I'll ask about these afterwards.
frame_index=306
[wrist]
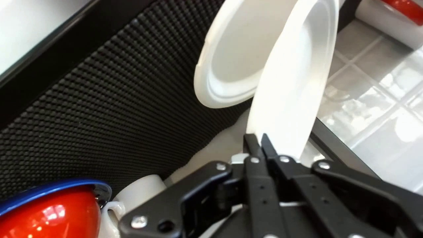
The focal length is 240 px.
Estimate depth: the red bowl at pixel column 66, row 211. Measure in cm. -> Its depth is about 21.7 cm.
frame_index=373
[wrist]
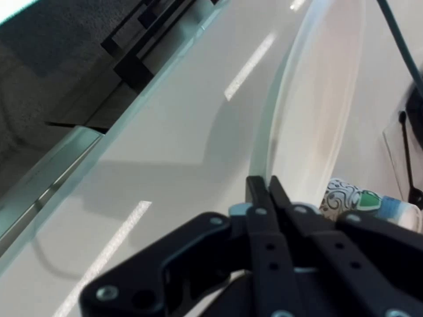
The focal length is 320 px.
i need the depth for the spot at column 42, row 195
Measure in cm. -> That's 33.3 cm.
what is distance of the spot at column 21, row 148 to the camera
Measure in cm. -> 104.6 cm.
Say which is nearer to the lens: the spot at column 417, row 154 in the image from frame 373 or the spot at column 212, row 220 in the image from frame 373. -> The spot at column 212, row 220 in the image from frame 373, by the look of it.
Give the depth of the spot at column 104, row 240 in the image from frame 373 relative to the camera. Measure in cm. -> It's roughly 31.7 cm from the lens.
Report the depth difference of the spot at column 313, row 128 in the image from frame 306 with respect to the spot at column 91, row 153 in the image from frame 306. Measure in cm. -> It's 15.9 cm farther away.
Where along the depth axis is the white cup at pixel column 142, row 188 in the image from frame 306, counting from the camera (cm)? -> It's about 36.7 cm away.
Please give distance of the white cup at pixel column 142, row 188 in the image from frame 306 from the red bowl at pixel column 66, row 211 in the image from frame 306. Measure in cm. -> They're about 15.3 cm apart.
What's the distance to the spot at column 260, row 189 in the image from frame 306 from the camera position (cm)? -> The spot at column 260, row 189 in the image from frame 306 sits about 9.5 cm away.
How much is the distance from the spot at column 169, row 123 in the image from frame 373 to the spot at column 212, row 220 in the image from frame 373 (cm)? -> It's about 23.1 cm.
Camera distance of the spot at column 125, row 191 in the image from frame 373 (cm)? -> Maybe 32.3 cm.
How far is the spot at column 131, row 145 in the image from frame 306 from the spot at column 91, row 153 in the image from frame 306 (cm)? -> My estimate is 4.6 cm.
